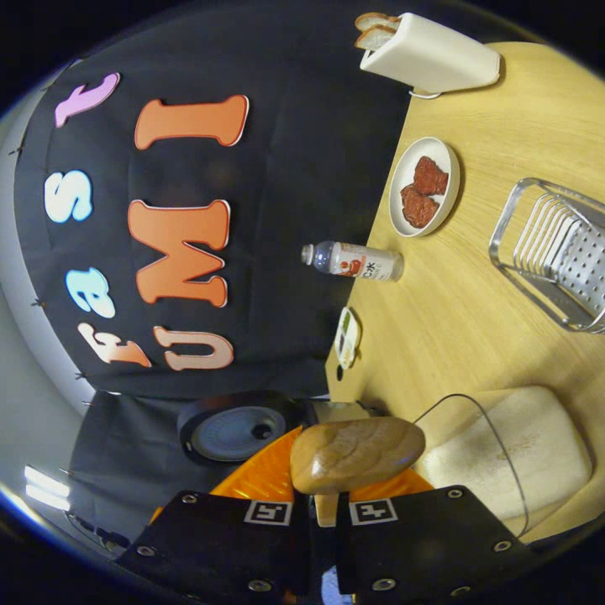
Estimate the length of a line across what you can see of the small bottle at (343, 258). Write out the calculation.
Real size ~ 19.0 cm
Edges: (302, 253), (403, 267)
Size in the image = sqrt((403 - 302)**2 + (267 - 253)**2) = 102 px
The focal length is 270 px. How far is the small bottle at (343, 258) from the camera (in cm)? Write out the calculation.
Distance = focal length * real size / size in the image = 270 * 19.0 / 102 = 50.3 cm
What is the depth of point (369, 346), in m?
0.666
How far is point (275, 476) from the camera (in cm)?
8.7
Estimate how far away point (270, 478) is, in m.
0.086
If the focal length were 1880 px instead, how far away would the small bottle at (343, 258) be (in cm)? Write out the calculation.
Distance = focal length * real size / size in the image = 1880 * 19.0 / 102 = 350.2 cm
